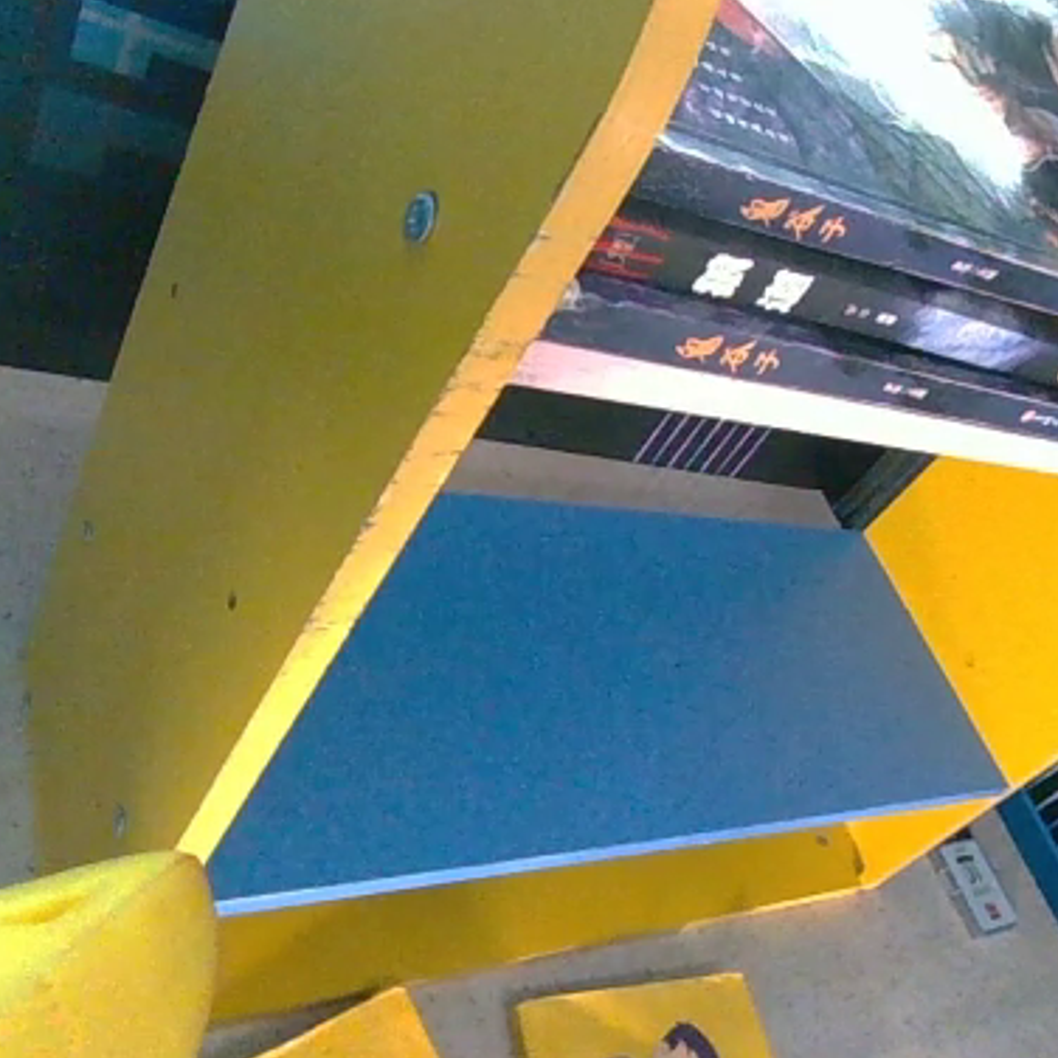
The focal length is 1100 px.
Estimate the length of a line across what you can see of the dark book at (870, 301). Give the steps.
True size ≈ 1.5 cm
Opposite edges: (863, 334), (879, 268)
Size in pixels = √((879 - 863)² + (334 - 268)²) = 68 px
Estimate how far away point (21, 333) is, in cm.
63.4
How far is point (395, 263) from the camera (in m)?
0.235
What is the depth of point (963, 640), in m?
0.703
